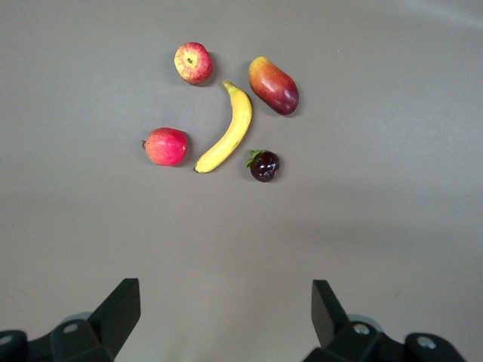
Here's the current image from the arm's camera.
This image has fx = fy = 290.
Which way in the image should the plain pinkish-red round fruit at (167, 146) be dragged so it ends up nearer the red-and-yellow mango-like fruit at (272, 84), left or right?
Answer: Right
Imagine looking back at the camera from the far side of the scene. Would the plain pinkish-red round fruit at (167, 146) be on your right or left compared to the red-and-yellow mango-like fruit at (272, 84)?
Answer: Right
